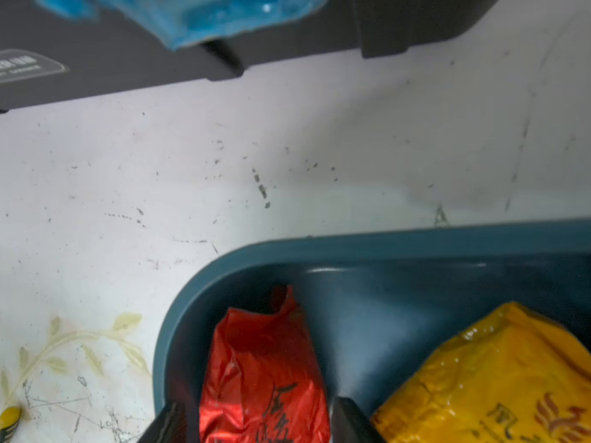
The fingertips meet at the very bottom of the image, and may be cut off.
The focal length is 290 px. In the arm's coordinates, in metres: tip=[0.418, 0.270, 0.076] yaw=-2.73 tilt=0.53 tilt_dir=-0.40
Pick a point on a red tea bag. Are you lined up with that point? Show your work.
Red tea bag: at (264, 414)
Going straight down, the gripper lands at: (270, 395)
Offset right in the image ≈ -0.002 m
Offset up in the image ≈ -0.008 m
Image right, in the arm's axes = (cos(yaw), sin(yaw)) = (cos(-2.73), sin(-2.73)) = (-0.916, -0.400)
Image up, in the arm's axes = (-sin(yaw), cos(yaw)) = (0.400, -0.916)
Move = offset right · image right + offset up · image up = -0.002 · (-0.916, -0.400) + (-0.008) · (0.400, -0.916) = (-0.001, 0.008) m
Target = tip + move = (0.418, 0.270) + (-0.001, 0.008) = (0.417, 0.278) m
Distance to move = √((-0.001)² + 0.008²) = 0.008 m
Lined up (within 0.02 m)? 0.008 < 0.02, so yes
